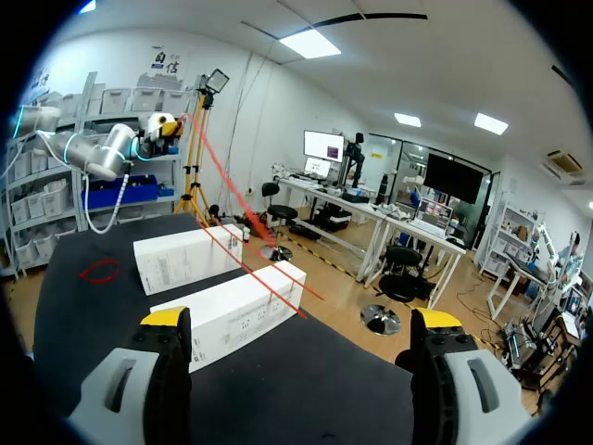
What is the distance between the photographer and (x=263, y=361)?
275mm

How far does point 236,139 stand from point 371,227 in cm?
302.7

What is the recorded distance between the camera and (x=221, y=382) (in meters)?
0.212

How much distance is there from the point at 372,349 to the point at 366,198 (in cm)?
147.7

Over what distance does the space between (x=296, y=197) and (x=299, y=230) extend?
1247 millimetres

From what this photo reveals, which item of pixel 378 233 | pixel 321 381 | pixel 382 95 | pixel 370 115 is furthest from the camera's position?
pixel 370 115

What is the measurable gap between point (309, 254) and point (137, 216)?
2.130m

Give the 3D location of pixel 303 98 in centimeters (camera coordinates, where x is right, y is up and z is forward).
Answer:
(3.8, 238.9, 309.7)

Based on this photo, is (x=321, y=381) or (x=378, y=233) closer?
(x=321, y=381)

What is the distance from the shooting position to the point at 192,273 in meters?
0.405

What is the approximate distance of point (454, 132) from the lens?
2902mm

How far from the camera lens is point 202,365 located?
225mm

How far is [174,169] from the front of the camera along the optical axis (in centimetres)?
188.9

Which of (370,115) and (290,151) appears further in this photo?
(370,115)

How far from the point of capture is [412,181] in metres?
2.530

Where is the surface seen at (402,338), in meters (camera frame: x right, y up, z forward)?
(0.805, -0.892, 1.217)

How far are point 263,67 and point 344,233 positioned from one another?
309.3 cm

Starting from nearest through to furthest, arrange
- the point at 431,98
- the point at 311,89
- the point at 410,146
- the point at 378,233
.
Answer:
the point at 378,233 < the point at 431,98 < the point at 311,89 < the point at 410,146

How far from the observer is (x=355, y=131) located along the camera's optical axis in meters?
4.844

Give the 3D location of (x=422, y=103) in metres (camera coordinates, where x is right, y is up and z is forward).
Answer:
(2.138, 2.167, 2.430)

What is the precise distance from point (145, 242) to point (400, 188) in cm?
592.1

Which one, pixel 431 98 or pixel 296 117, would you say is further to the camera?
pixel 296 117

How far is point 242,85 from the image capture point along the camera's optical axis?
2172 millimetres
